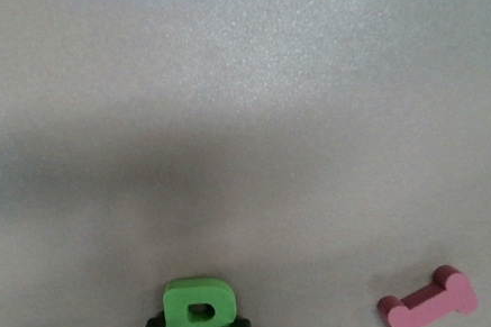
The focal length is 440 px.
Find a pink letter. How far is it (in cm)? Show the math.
Pixel: (427, 305)
Edges: (386, 326), (470, 282)
Size in pixels = sqrt((470 - 386)^2 + (326 - 282)^2) = 95 px
Physical size ≈ 3.3 cm
Depth = focal length * physical size / size in pixels = 440 * 3.3 / 95 = 15.3 cm
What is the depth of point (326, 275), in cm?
15.6
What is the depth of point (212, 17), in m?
0.138
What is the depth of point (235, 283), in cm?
15.5
